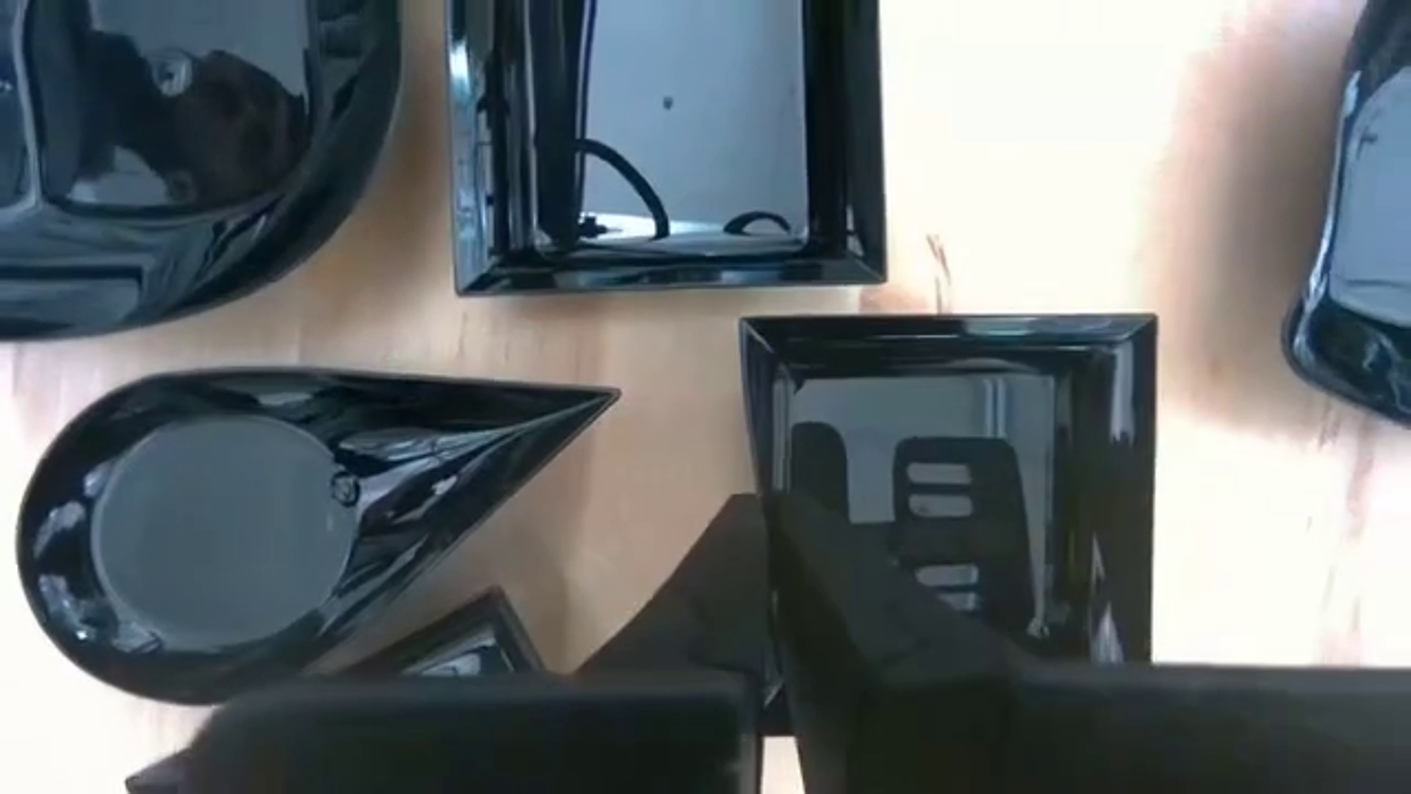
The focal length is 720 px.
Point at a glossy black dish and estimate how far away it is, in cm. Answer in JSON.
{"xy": [629, 190], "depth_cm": 11.3}
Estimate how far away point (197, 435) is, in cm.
10.6
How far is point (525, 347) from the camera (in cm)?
11.9
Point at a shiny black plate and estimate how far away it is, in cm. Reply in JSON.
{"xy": [252, 495], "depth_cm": 10.6}
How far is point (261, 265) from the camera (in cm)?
9.5
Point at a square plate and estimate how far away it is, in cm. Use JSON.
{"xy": [957, 428], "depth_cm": 10.9}
